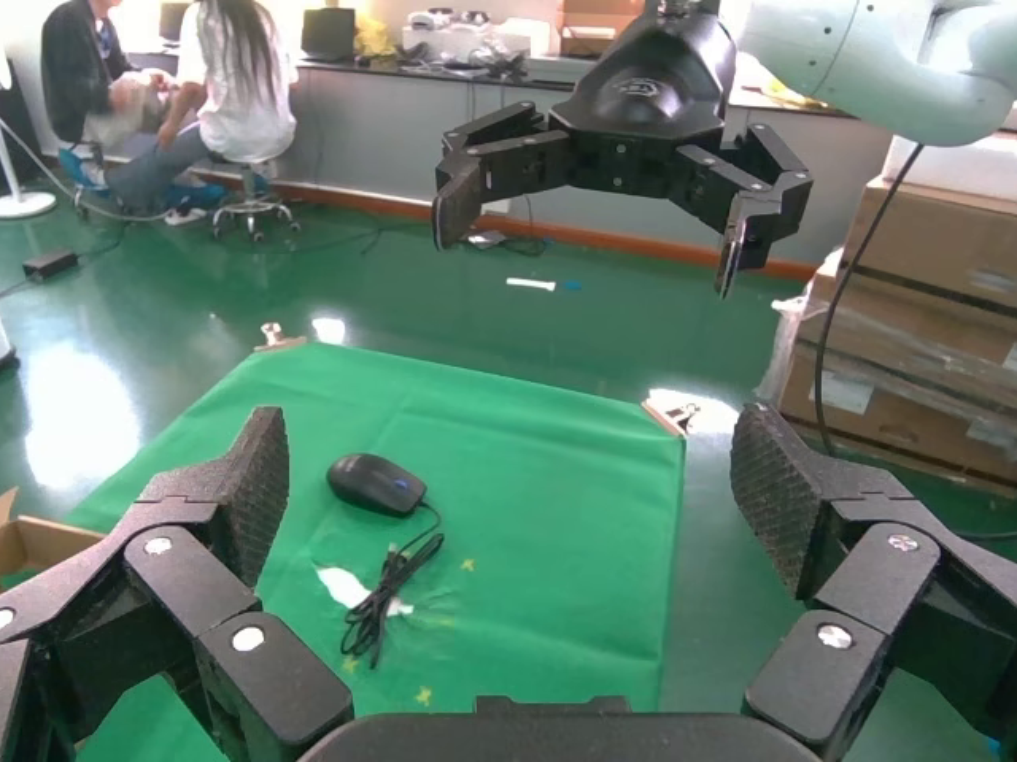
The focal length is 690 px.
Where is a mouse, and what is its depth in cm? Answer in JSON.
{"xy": [375, 483], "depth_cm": 68.5}
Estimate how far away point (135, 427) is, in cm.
203.1
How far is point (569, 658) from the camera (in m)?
0.567
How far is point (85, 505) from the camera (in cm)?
67.5
